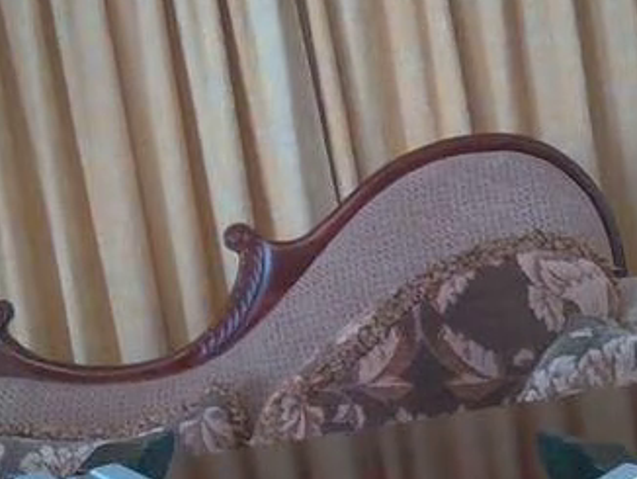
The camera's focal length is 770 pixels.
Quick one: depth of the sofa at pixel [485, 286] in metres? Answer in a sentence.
Along the camera's viewing axis, the sofa at pixel [485, 286] is 1.36 m out.

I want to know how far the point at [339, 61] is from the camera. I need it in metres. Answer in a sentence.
The camera's distance to the point at [339, 61] comes out to 2.17 m.

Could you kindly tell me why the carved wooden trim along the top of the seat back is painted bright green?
The carved wooden trim is not bright green; it is a dark reddish brown.

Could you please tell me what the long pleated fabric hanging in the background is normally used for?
Covering a window

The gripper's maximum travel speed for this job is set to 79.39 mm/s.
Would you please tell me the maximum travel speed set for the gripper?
The gripper's maximum travel speed is set to 79.39 mm/s.

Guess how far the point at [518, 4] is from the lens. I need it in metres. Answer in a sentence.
The image puts the point at [518, 4] at a depth of 2.20 m.

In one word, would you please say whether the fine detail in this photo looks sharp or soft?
Soft

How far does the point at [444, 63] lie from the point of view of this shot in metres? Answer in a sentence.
The point at [444, 63] sits 2.17 m from the camera.

